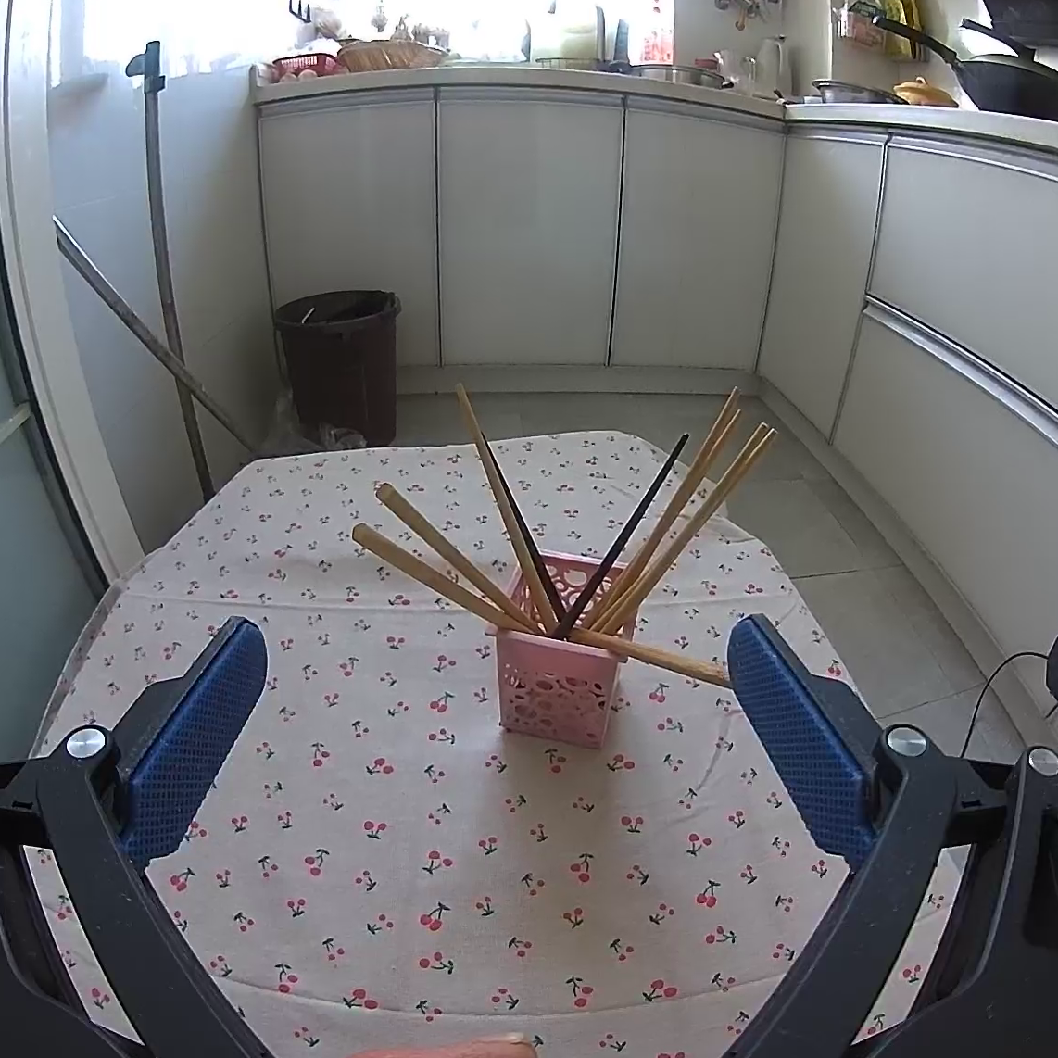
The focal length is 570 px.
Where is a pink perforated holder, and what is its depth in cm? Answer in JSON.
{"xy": [554, 686], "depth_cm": 31.0}
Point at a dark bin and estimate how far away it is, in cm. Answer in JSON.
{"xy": [338, 338], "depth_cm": 100.3}
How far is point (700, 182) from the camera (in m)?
1.13
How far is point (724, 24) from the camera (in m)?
1.32
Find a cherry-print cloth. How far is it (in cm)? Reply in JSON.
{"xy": [389, 870], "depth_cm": 26.0}
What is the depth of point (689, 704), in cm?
36.1
